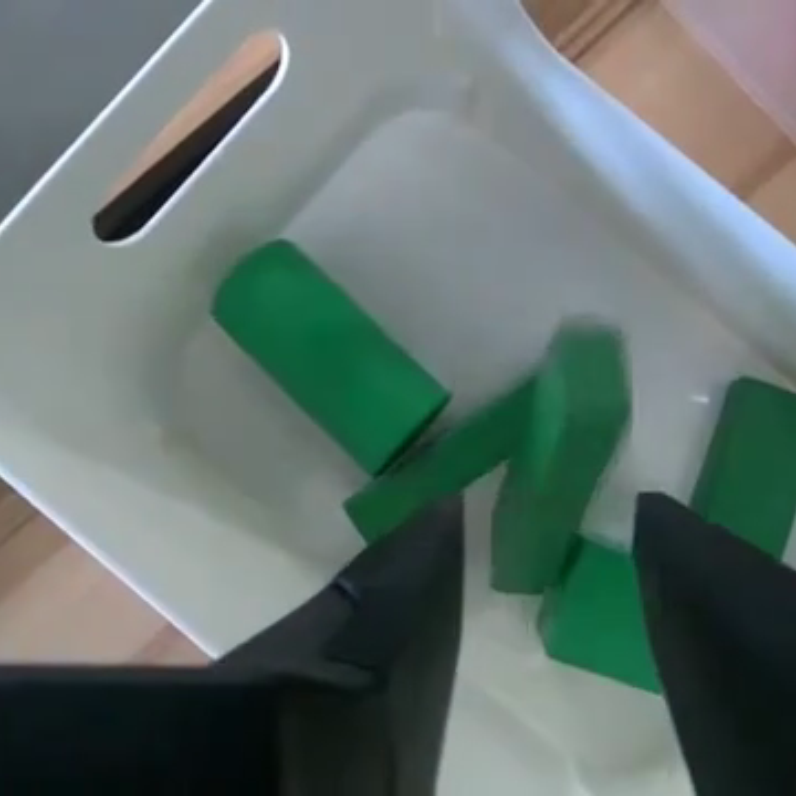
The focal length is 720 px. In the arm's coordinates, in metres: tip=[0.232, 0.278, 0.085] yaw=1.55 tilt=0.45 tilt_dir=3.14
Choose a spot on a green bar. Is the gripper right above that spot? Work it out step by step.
Green bar: at (556, 452)
Spot straight below the gripper: (542, 512)
Offset right in the picture: about 0.003 m
Offset up in the picture: about 0.013 m
Picture right, in the arm's axes = (cos(yaw), sin(yaw)) = (cos(1.55), sin(1.55)) = (0.021, 1.000)
Picture up, in the arm's axes = (-sin(yaw), cos(yaw)) = (-1.000, 0.021)
Move = offset right * picture right + offset up * picture up = 0.003 * (0.021, 1.000) + 0.013 * (-1.000, 0.021) = (-0.013, 0.003) m
New position = tip + move = (0.232, 0.278) + (-0.013, 0.003) = (0.219, 0.281) m
Distance to move = sqrt((-0.013)^2 + 0.003^2) = 0.013 m
Lined up (within 0.02 m)? 0.013 < 0.02, so yes
